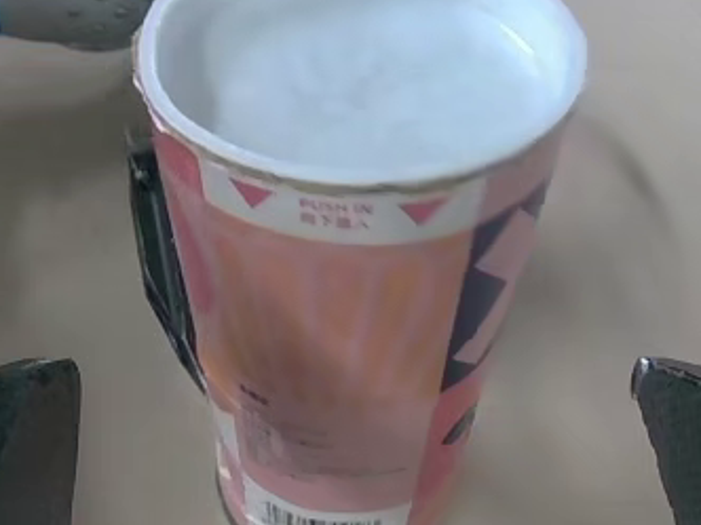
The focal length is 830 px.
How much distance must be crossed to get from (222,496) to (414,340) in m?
0.114

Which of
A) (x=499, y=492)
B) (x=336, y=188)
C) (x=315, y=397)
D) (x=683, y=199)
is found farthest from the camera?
(x=683, y=199)

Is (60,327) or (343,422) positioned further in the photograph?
(60,327)

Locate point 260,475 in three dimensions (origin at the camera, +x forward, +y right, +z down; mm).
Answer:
(163, -18, 43)

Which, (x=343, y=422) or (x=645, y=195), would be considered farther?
(x=645, y=195)

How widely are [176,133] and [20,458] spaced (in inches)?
2.03

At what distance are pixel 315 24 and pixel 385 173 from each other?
0.040 meters

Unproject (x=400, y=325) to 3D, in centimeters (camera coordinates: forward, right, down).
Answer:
(12.5, 0.7, 1.0)

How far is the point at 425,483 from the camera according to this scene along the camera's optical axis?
167mm

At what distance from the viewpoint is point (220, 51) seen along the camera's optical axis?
0.127 meters

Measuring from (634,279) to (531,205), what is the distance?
6.81 inches

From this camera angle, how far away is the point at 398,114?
121 millimetres

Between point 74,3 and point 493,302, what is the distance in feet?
0.656

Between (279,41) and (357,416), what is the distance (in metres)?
0.063

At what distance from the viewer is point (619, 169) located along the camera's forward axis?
317mm

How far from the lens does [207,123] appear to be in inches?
4.62

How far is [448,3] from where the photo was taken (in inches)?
5.43

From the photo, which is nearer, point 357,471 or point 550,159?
point 550,159

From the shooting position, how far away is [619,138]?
1.079ft

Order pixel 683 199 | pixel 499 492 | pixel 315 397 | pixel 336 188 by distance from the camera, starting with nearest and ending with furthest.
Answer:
pixel 336 188
pixel 315 397
pixel 499 492
pixel 683 199

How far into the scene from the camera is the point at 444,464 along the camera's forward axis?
0.549 ft

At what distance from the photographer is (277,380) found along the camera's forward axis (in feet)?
0.448

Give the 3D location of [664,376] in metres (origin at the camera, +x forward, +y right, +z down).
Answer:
(0.099, 0.036, 0.013)
